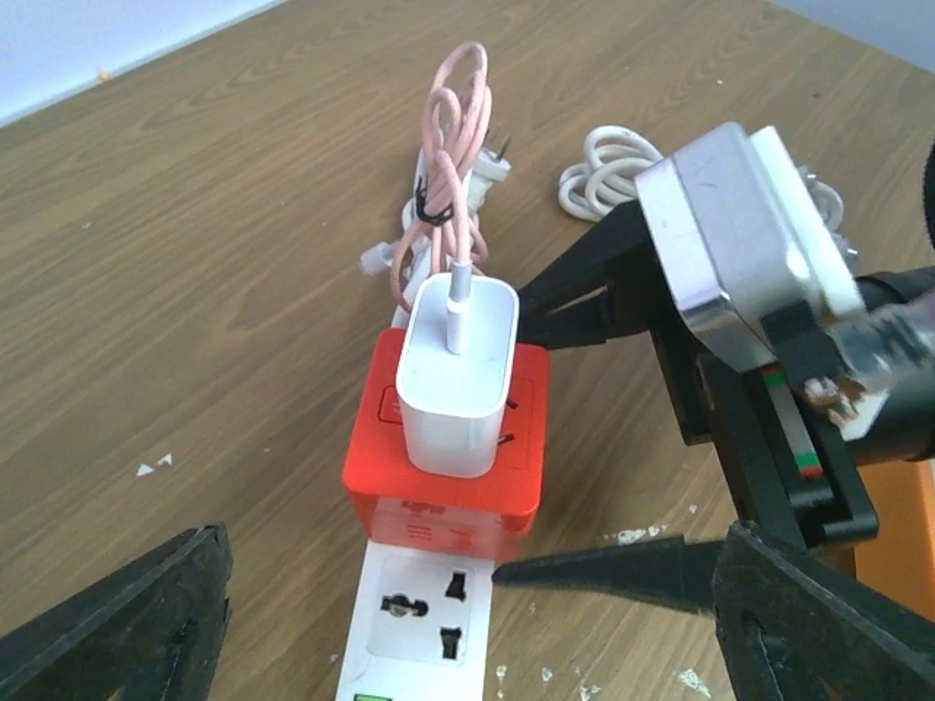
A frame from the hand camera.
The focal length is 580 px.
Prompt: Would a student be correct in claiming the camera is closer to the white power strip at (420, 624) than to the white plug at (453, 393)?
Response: no

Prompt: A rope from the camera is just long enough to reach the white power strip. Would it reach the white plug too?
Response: yes

